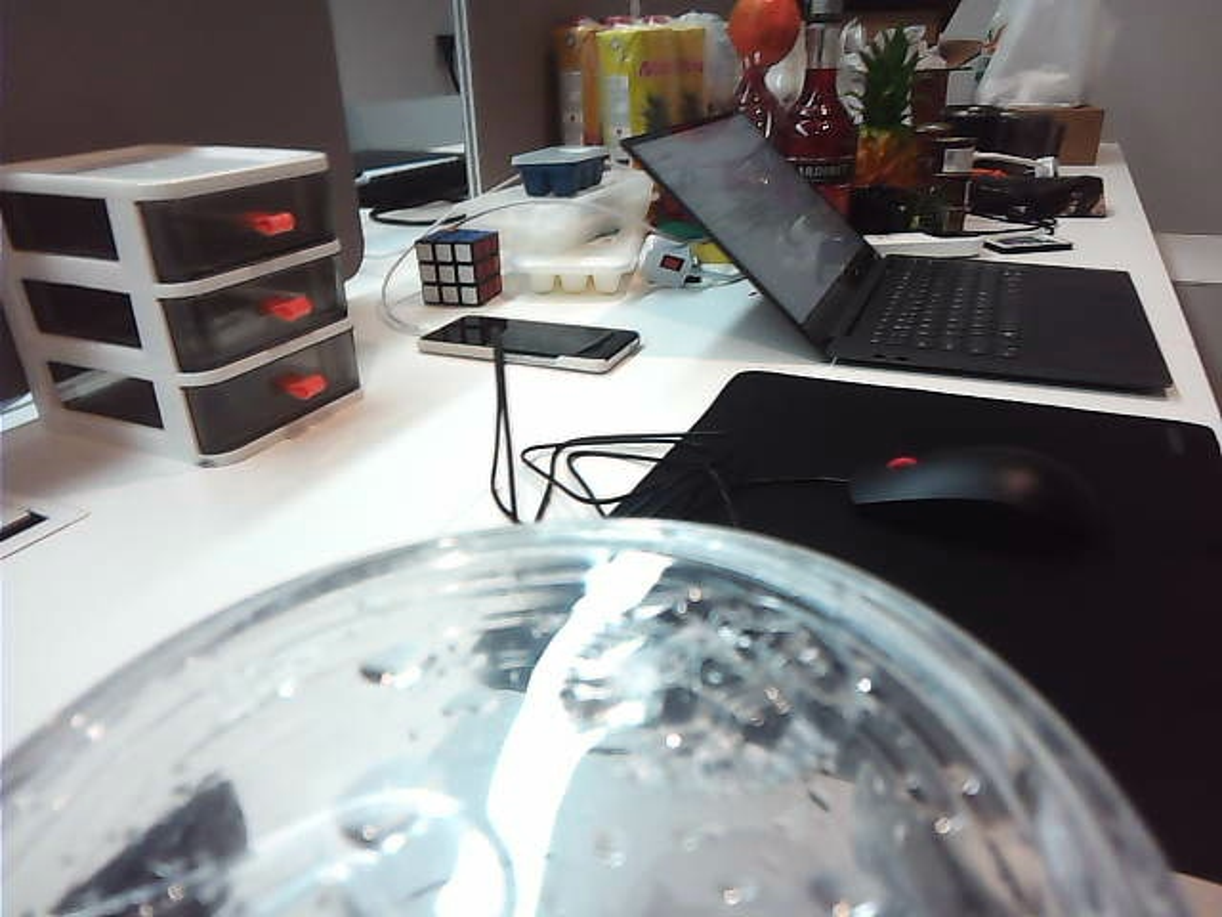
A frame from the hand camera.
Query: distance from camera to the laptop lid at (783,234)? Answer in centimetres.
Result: About 73.0 centimetres.
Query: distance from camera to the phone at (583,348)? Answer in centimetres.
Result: About 65.5 centimetres.
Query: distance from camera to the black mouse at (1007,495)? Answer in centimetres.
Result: About 39.2 centimetres.
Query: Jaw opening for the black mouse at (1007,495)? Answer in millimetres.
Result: roughly 45 millimetres
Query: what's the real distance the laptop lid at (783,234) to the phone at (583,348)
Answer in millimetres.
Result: Looks like 210 millimetres.
